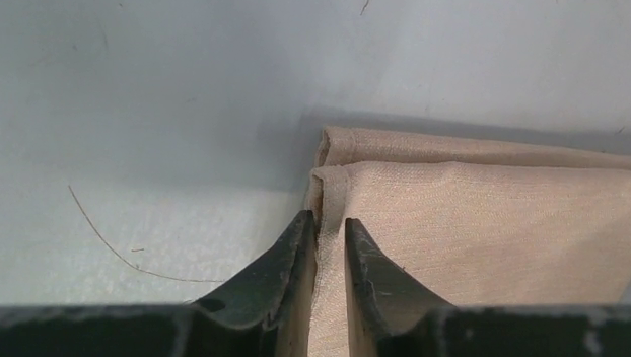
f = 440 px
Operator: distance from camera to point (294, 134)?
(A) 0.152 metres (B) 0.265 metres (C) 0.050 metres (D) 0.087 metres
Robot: A
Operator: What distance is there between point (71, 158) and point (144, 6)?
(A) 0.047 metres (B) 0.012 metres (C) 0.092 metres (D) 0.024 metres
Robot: A
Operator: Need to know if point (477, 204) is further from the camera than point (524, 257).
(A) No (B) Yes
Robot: A
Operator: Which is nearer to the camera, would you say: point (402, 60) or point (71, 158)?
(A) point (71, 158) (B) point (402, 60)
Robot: A
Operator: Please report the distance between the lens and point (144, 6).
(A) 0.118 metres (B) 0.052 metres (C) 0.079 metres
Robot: A
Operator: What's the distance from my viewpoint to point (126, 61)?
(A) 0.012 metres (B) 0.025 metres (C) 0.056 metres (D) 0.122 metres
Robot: D
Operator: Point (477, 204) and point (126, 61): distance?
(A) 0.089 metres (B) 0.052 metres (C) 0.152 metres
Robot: C
